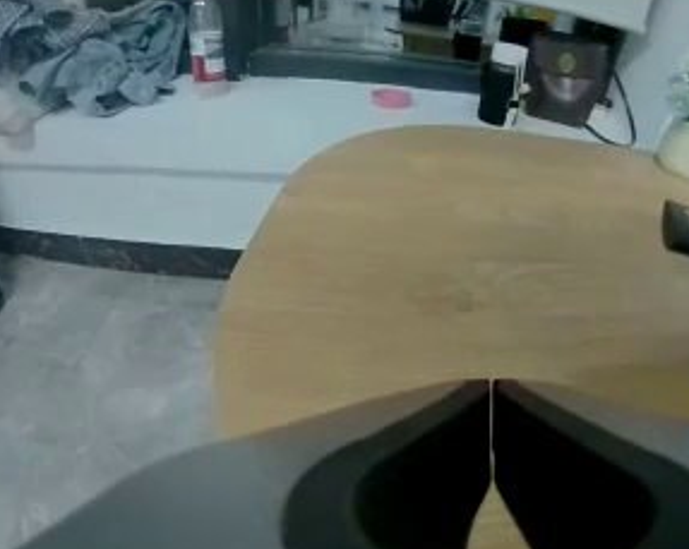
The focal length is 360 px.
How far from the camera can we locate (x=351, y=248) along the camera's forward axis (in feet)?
0.880

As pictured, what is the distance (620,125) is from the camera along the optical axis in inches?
23.38

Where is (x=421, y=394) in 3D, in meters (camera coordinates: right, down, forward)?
(0.020, 0.034, 0.101)

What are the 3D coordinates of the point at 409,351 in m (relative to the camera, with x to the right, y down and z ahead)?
(0.034, 0.043, 0.202)

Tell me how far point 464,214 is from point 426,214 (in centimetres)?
3.3

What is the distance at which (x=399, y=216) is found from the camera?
292mm

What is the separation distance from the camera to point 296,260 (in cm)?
26.2

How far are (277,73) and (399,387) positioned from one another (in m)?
0.851

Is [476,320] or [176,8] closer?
[476,320]

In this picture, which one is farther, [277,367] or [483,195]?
[483,195]

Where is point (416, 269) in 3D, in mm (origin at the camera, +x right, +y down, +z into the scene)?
(48, -3, 248)

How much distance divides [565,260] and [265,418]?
22.5 centimetres

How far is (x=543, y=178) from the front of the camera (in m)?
0.332

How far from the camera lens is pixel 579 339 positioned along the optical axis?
0.190 meters

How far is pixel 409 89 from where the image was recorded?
0.757 m

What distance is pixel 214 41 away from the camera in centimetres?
64.9

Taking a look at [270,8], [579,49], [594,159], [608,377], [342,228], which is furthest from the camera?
[270,8]

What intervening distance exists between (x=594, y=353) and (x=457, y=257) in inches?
4.51

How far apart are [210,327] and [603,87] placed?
1.045 m

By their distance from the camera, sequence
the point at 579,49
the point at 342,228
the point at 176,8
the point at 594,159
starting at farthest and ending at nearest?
the point at 176,8
the point at 579,49
the point at 594,159
the point at 342,228

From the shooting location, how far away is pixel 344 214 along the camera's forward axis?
0.976 ft

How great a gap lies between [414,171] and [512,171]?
109 mm
